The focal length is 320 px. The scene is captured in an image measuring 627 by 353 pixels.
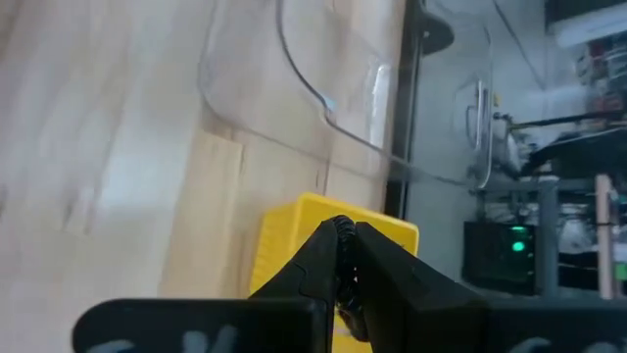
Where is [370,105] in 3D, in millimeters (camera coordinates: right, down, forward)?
(60, -79, 351)

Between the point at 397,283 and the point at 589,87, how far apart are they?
4.237 meters

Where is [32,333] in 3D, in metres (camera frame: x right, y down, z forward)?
(-0.139, 0.077, 0.155)

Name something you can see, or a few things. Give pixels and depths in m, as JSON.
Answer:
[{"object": "black coil", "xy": [345, 257], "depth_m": 0.094}, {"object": "yellow tray", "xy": [285, 235], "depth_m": 0.205}]

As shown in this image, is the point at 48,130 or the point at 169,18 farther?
the point at 169,18

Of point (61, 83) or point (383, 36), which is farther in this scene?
point (383, 36)

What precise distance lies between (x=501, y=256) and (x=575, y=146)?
1.309m

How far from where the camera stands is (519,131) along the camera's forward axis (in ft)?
10.402

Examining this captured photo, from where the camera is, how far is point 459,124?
39.9 centimetres

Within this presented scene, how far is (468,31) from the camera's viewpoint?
42.3 centimetres

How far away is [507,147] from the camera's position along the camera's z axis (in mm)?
3094

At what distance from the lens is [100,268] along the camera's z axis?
0.175 metres

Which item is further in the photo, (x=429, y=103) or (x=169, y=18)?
(x=429, y=103)

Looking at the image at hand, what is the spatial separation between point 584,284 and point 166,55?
9.655 ft

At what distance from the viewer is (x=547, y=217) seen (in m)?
2.347

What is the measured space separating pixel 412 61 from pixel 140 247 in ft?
1.169

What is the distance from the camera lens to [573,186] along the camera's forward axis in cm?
243.6

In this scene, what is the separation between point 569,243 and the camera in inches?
92.97
